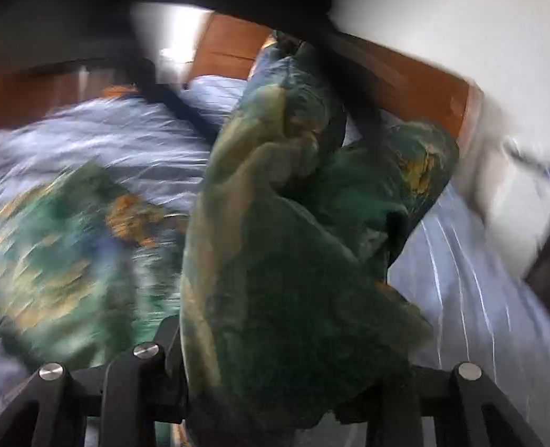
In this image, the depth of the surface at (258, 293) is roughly 82 mm.
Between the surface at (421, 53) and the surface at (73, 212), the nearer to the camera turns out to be the surface at (73, 212).
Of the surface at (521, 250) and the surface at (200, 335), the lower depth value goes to the surface at (200, 335).
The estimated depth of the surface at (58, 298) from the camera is 218 mm.
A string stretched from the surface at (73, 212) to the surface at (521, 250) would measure 1881 mm.
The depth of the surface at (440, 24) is 1455 mm.
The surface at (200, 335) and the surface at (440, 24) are 2067 mm apart.
